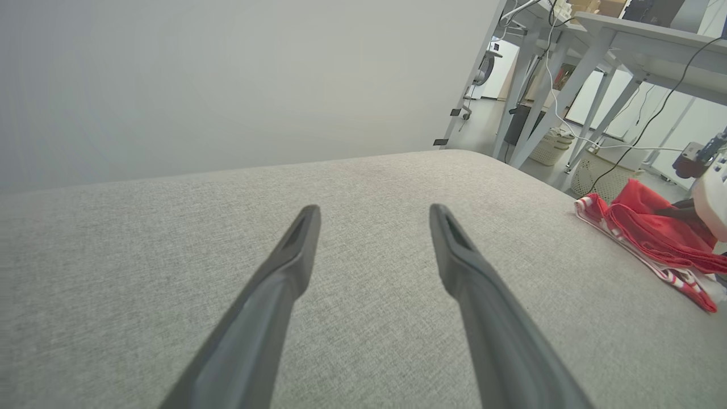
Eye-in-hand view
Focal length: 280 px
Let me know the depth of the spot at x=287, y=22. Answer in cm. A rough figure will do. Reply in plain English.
The depth is 43cm.
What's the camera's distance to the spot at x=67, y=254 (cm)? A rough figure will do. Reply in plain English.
That's 15cm.
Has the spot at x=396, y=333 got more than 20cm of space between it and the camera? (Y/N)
N
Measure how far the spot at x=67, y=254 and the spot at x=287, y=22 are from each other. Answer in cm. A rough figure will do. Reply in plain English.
Straight line: 42cm.
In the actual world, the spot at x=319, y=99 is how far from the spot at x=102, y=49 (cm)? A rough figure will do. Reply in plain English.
Straight line: 32cm.
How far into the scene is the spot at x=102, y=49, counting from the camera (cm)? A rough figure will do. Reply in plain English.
I'd say 33cm.
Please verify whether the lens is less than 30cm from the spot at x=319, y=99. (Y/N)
N
